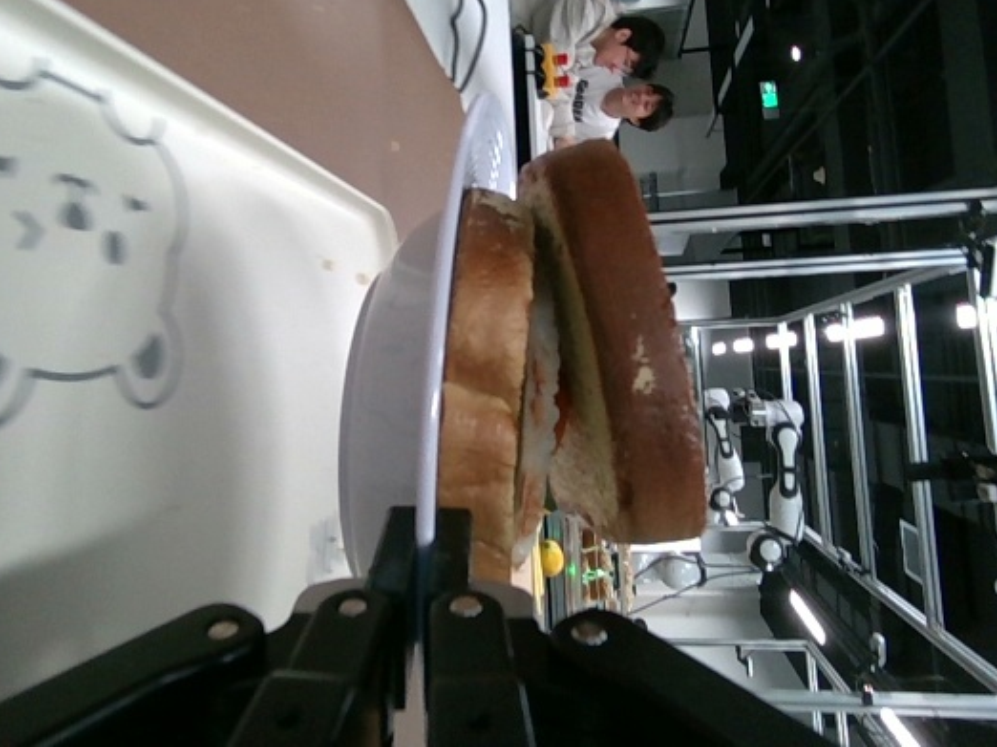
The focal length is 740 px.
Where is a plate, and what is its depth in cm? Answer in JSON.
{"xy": [394, 379], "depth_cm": 17.9}
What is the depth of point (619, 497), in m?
0.17
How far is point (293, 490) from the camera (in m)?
0.35
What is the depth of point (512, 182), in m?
0.28
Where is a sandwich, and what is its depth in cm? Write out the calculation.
Position in the image: (568, 384)
Edges: (507, 197), (583, 519)
Size in pixels = sqrt((583 - 507)^2 + (519 - 197)^2) = 331 px
Actual size ≈ 8.6 cm
Depth = focal length * actual size / size in pixels = 740 * 8.6 / 331 = 19.2 cm
